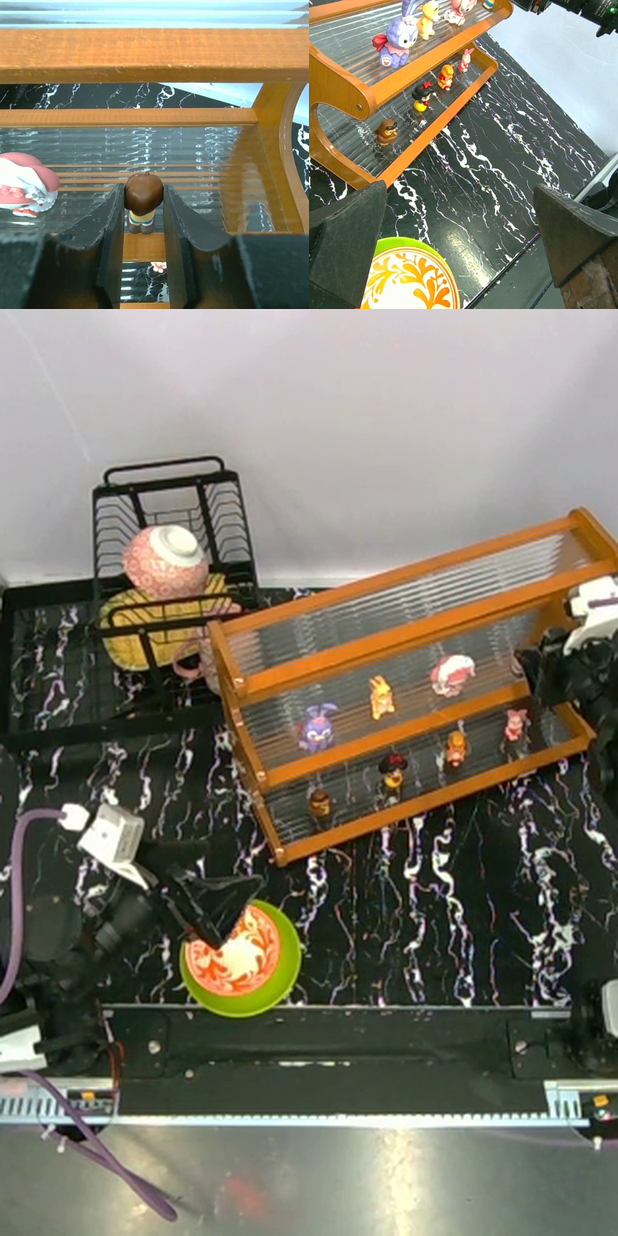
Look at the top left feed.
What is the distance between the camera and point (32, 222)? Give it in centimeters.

19.2

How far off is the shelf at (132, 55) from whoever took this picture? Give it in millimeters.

88

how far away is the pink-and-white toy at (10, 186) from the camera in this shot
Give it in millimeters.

150

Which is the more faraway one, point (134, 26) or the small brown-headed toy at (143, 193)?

small brown-headed toy at (143, 193)

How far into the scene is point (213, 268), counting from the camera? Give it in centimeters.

4.5

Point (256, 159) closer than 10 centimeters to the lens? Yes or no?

No.

